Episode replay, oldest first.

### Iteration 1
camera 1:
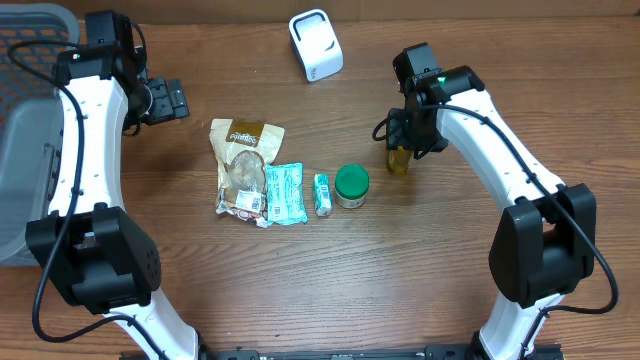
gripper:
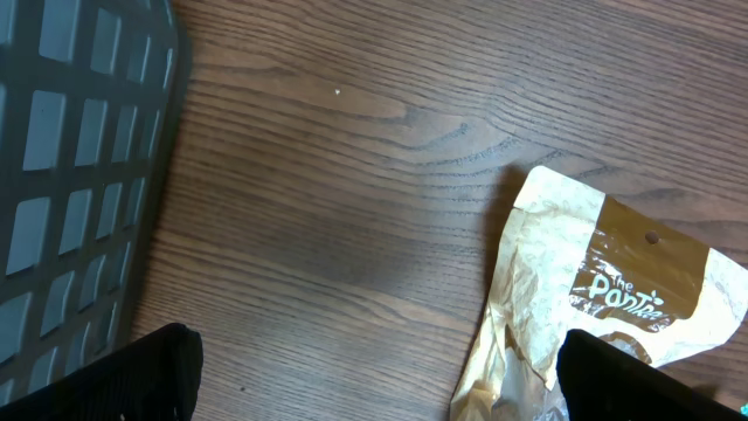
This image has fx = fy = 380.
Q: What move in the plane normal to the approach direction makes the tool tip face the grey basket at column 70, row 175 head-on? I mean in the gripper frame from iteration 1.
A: 113 millimetres left; 22 millimetres up

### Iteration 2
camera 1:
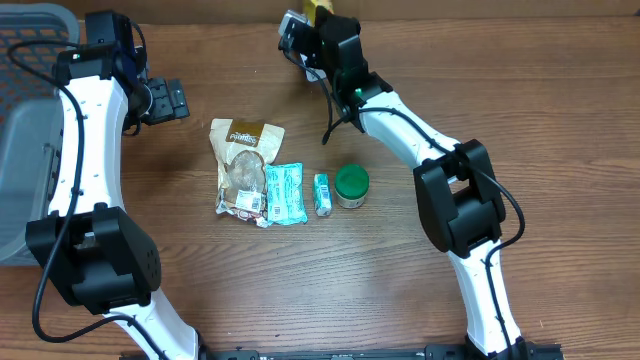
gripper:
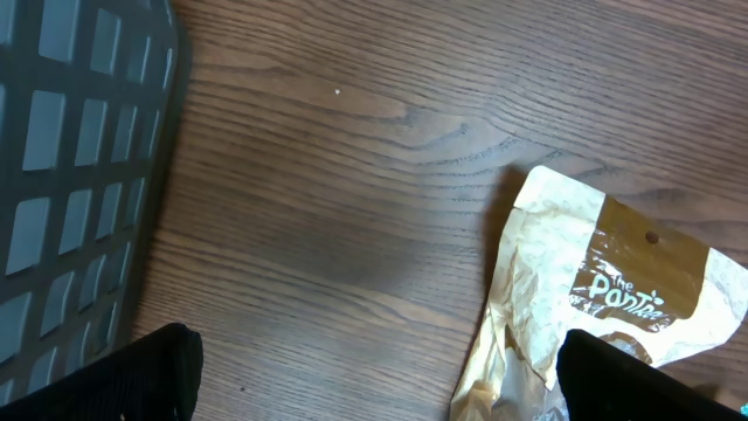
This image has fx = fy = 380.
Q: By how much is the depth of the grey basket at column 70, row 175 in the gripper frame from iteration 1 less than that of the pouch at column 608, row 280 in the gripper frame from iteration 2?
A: 58 millimetres
